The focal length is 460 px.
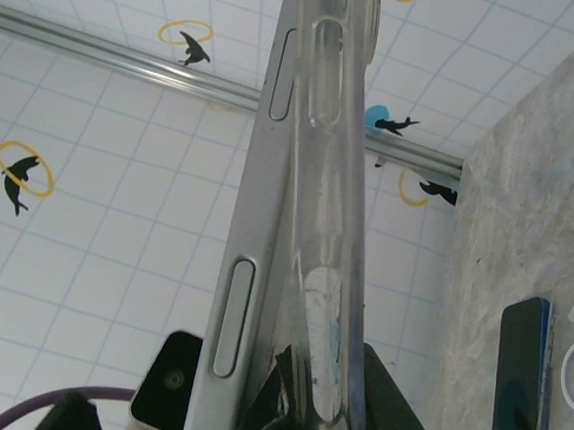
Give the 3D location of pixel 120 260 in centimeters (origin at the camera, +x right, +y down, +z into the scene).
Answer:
(-24.8, 6.9, 71.3)

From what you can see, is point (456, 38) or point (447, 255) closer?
point (456, 38)

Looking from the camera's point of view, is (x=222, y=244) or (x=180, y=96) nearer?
(x=222, y=244)

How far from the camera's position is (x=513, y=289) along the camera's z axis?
47.0cm

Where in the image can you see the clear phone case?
(334, 212)

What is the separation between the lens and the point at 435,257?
2.517ft

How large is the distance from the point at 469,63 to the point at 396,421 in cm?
61.0

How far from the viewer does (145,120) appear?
786 millimetres

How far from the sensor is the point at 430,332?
725 millimetres

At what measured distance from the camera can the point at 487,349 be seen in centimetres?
48.6

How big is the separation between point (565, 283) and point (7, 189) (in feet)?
2.474

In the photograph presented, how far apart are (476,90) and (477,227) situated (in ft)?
0.636

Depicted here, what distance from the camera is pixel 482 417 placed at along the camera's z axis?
454 millimetres

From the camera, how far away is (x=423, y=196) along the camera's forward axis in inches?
31.56

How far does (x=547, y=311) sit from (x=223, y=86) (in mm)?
605

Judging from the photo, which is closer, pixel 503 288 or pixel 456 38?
pixel 503 288

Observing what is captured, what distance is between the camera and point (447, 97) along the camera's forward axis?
657 mm

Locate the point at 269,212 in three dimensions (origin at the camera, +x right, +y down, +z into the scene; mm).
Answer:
(-4, -1, 103)
